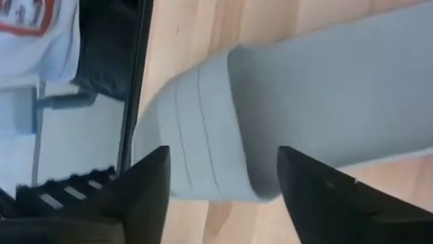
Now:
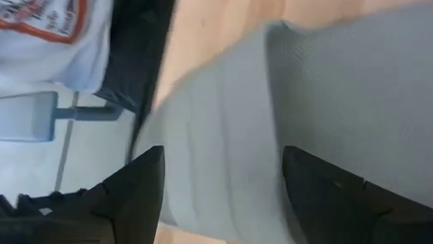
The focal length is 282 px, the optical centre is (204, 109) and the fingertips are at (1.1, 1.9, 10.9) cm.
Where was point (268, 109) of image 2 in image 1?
[233, 111]
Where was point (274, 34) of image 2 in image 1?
[234, 57]
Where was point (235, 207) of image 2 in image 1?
[216, 178]
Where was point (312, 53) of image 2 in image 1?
[263, 66]
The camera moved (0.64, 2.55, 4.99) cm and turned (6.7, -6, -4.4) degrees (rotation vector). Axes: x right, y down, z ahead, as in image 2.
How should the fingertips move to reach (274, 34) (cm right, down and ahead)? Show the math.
Same point in image 1: (234, 57)
Lens distortion: small
Corrected for the turn = (234, 57) rotated by (-6.7, 6, 4.4) degrees = (266, 94)
Parallax in y = 94 - 34 = 60 px
Pixels from centre = 94 - 109 = -15 px
Depth = (focal length * move down - pixels from centre * move ahead) / parallax = (282 * 2.55 - (-15) * 4.99) / 60 = (719.1 - (-74.85)) / 60 = 793.95 / 60 = 13.2 cm
Right of the camera = (x - centre x) * depth / focal length = (274 - 204) * 13.2 / 282 = 3.3 cm
Down from the camera = (y - centre y) * depth / focal length = (34 - 109) * 13.2 / 282 = -3.5 cm
From the fingertips = (right, down, depth) - fingertips = (3.3, -3.5, 13.2) - (1.1, 1.9, 10.9) = (2.2, -5.4, 2.3) cm
Between the fingers? no
